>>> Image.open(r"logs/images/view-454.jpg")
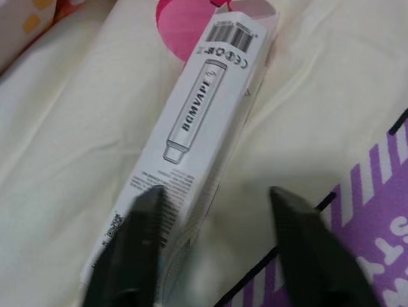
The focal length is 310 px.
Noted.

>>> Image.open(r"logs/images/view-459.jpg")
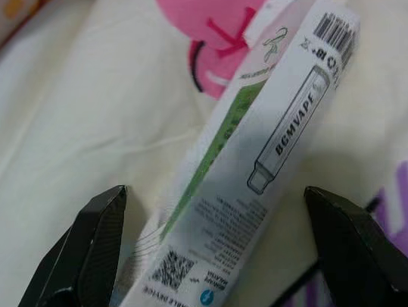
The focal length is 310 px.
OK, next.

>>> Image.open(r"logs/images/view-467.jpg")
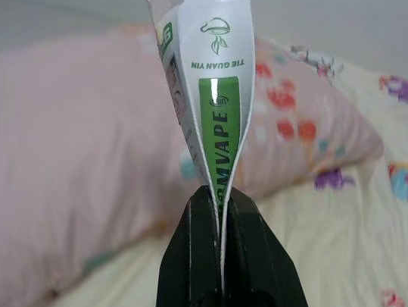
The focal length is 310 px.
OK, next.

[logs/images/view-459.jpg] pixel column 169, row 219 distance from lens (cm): 9.0
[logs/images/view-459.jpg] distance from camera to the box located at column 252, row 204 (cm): 9.2
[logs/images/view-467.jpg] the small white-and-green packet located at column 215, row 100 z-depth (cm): 11.9
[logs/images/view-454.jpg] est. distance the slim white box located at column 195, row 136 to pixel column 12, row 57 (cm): 10.2
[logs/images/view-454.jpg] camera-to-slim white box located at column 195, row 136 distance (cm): 11.6
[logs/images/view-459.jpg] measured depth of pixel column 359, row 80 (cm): 11.1
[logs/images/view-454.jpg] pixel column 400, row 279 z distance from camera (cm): 10.6
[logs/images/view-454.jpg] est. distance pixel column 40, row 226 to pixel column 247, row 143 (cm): 9.3
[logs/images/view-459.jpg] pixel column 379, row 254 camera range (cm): 7.1
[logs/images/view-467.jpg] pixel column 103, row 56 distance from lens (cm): 39.2
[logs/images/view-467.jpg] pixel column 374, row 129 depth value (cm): 50.9
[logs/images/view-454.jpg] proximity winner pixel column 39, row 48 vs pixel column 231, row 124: pixel column 231, row 124
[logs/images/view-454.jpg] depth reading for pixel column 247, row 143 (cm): 13.1
